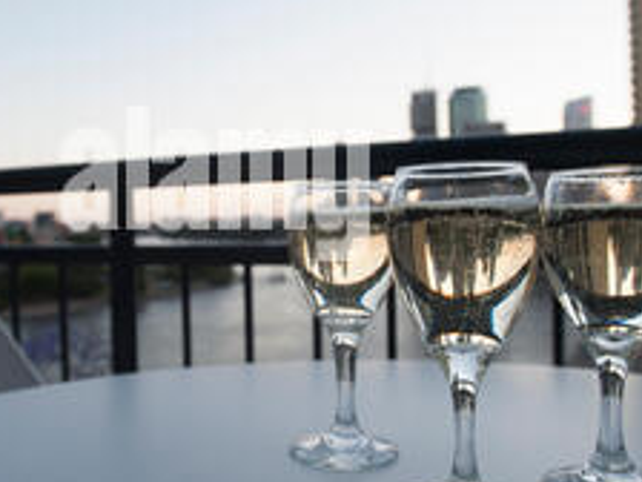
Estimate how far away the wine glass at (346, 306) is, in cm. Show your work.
Opposite edges: (342, 180), (344, 471)
Actual size ≈ 21.4 cm
Apparent size = √((344 − 342)² + (471 − 180)²) = 291 px
Focal length ≈ 750 px
Distance from the camera = focal length × actual size ÷ apparent size = 750 × 21.4 ÷ 291 = 55.2 cm
